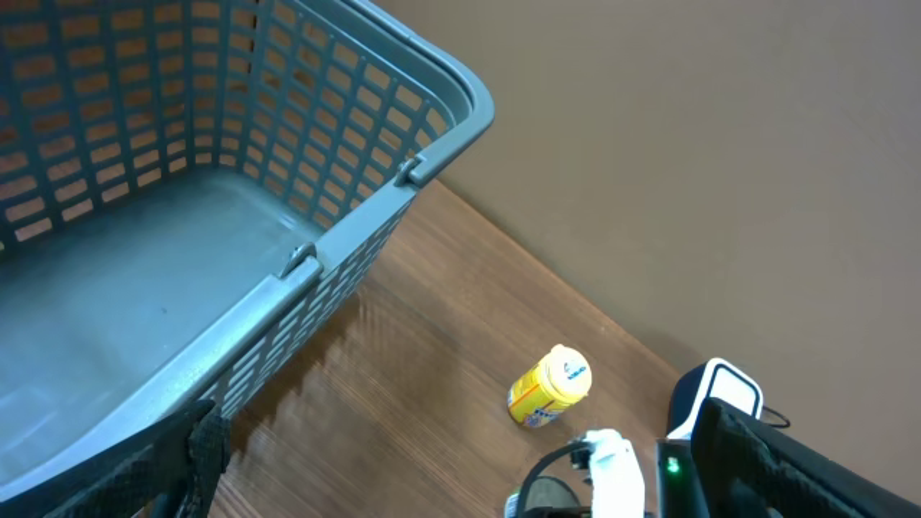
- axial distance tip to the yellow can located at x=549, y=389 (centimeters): 29.8
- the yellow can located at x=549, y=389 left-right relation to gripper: right
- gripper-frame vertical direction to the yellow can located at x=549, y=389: down
